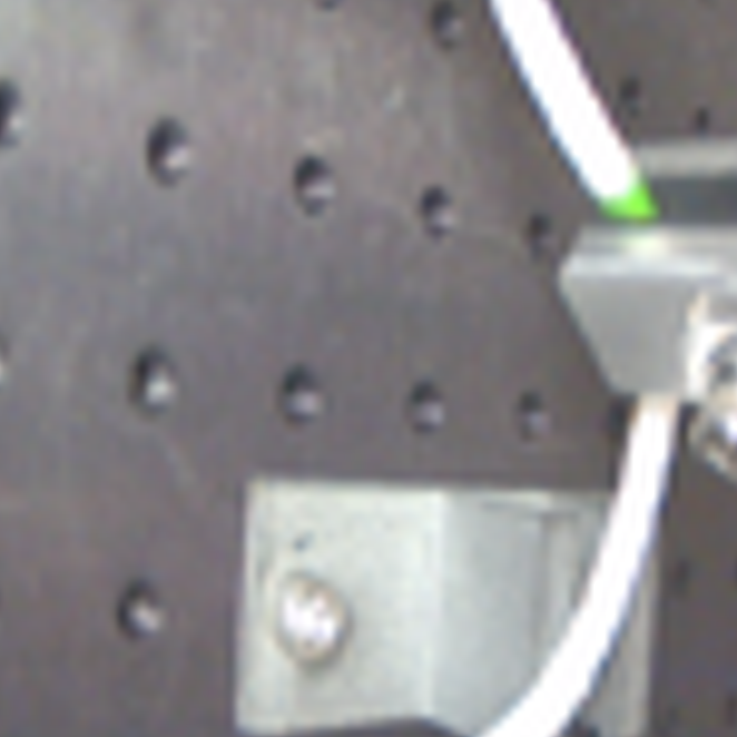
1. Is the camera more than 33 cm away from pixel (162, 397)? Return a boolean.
false
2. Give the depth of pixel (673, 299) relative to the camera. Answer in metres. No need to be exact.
about 0.13 m
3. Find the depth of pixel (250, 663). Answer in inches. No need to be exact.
about 6 in
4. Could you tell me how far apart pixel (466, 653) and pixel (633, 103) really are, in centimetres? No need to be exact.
about 9 cm
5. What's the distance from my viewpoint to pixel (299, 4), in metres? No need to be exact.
about 0.16 m
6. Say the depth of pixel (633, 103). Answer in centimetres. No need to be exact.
about 21 cm
